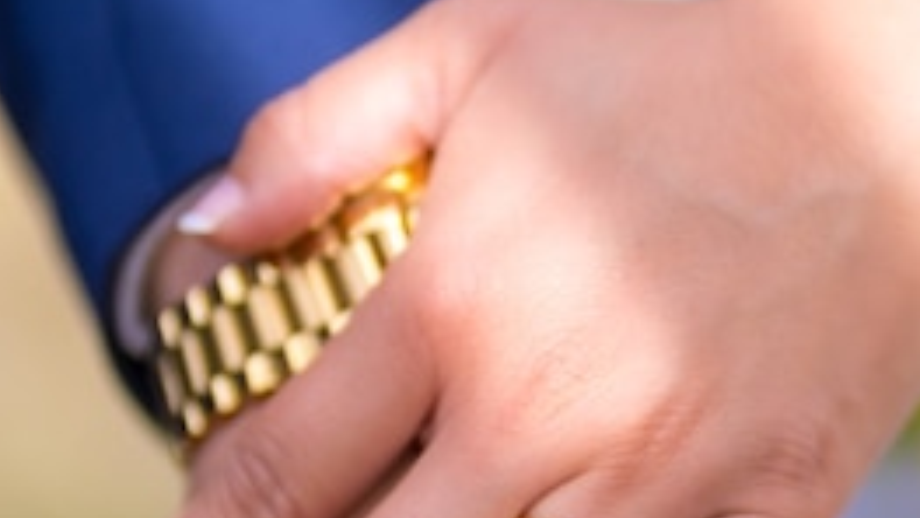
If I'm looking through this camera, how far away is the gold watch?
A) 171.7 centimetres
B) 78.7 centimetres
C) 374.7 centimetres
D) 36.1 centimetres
B) 78.7 centimetres

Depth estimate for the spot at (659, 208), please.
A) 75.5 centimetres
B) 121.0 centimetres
A) 75.5 centimetres

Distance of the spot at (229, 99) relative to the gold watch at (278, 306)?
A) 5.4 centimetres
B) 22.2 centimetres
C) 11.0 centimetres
A) 5.4 centimetres

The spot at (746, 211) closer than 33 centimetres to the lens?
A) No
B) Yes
A) No

